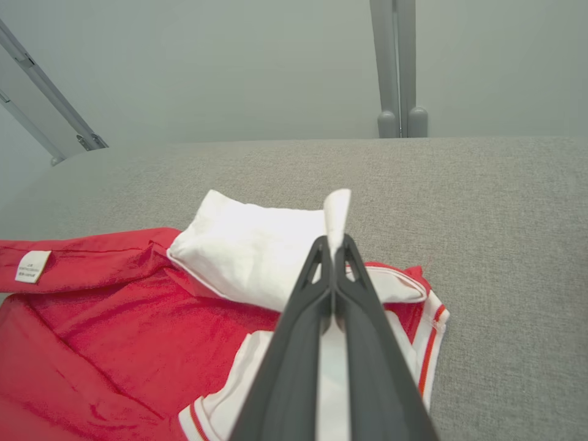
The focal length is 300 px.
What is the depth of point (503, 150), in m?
0.32
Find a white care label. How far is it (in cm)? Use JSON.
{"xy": [32, 262], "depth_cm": 27.3}
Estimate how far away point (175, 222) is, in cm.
33.1
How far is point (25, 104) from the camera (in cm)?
83.9
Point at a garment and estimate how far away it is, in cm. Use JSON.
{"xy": [103, 348], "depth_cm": 23.8}
